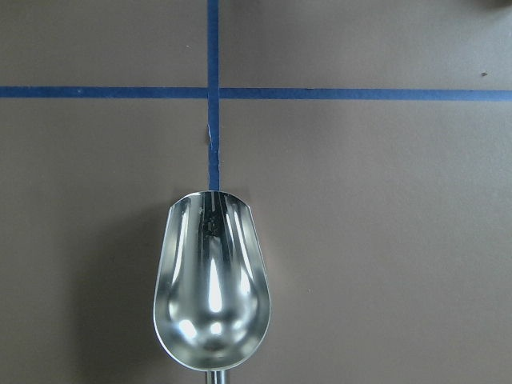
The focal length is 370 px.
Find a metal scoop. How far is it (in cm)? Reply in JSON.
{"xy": [212, 299], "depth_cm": 31.7}
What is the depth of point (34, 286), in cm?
33.2
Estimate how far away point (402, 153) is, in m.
0.348
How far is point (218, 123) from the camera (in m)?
0.336
